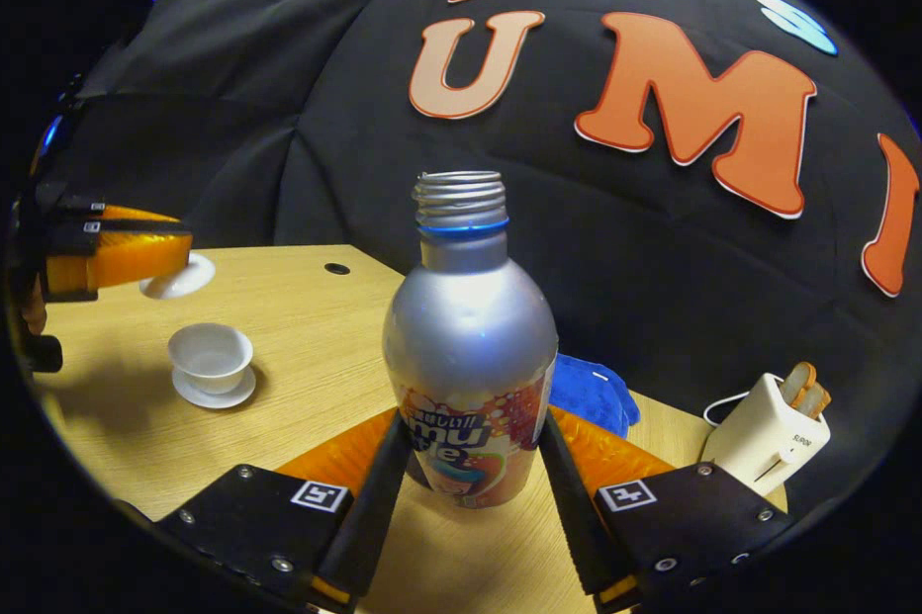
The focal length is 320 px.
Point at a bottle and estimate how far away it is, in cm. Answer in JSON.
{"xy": [469, 347], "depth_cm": 8.1}
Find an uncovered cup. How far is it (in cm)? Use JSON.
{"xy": [210, 355], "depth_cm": 20.4}
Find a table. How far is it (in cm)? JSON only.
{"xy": [311, 347], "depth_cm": 31.7}
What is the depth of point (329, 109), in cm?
61.2
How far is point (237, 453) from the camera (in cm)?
15.0
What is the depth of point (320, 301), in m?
0.424
